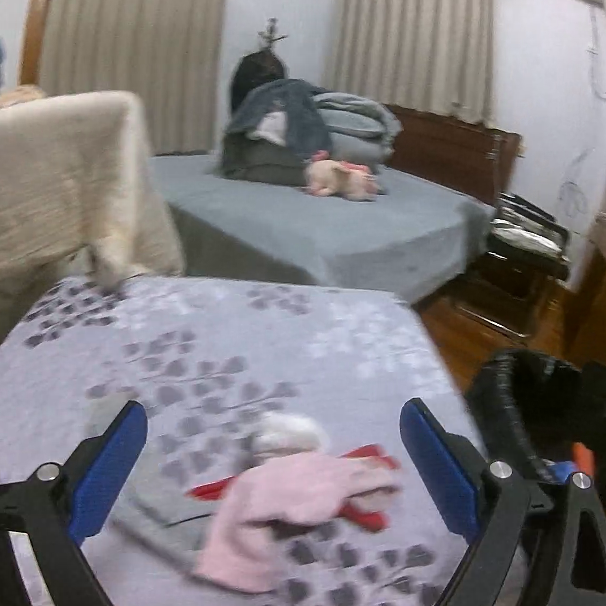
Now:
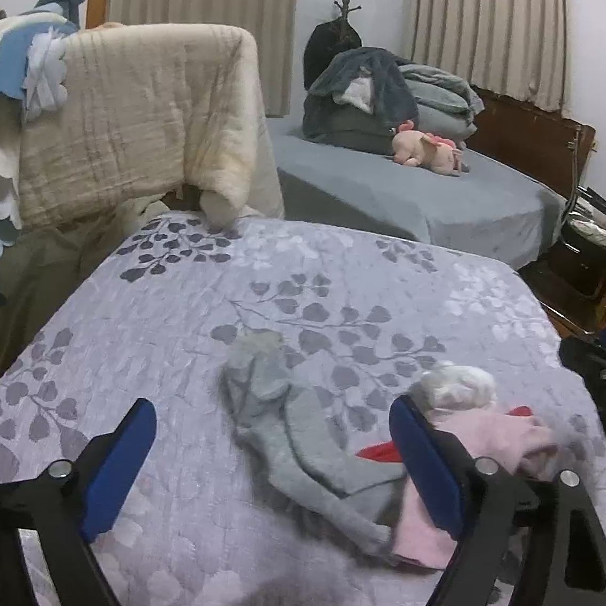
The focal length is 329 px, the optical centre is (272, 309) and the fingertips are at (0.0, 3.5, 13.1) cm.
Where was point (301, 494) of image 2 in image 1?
[130, 521]
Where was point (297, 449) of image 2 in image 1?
[132, 488]
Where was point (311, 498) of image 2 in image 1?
[134, 526]
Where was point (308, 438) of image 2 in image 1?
[141, 479]
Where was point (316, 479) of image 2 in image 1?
[144, 512]
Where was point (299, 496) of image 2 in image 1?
[129, 523]
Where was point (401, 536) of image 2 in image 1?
[205, 561]
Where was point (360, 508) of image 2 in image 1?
[179, 536]
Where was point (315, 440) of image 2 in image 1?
[147, 481]
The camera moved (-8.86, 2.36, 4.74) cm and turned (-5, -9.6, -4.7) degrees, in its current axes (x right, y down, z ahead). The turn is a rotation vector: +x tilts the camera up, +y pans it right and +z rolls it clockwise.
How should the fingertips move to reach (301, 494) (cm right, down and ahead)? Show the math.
Same point in image 1: (130, 521)
Lens distortion: too large to triangulate
Depth ≈ 14.6 cm
Right of the camera ≈ 1.4 cm
Down from the camera ≈ 9.2 cm
Offset = (right, down, depth) - fingertips = (1.4, 9.2, 14.6) - (0.0, 3.5, 13.1) = (1.4, 5.7, 1.5) cm
Between the fingers? no
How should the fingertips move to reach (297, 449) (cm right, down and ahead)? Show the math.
Same point in image 1: (132, 488)
Lens distortion: too large to triangulate
Depth ≈ 16.6 cm
Right of the camera ≈ 1.3 cm
Down from the camera ≈ 7.5 cm
Offset = (right, down, depth) - fingertips = (1.3, 7.5, 16.6) - (0.0, 3.5, 13.1) = (1.3, 4.0, 3.5) cm
Between the fingers? no
